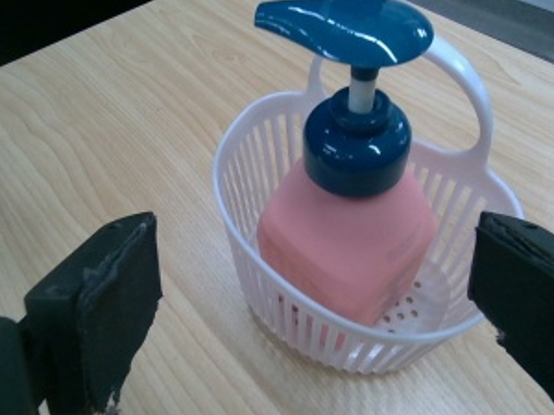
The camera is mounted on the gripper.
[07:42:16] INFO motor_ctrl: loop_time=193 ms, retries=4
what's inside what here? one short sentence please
the pink pump bottle is in the white basket.
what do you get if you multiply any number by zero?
you always get zero.
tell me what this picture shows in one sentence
a pink bottle with a dark blue pump top sits in a white slatted basket on a light wood table, with black gripper fingers on either side.
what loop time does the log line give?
193 ms
How much distance separates the camera from the pink soap bottle at 346,242? (in inches)
6.0 inches.
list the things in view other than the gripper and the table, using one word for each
bottle, basket
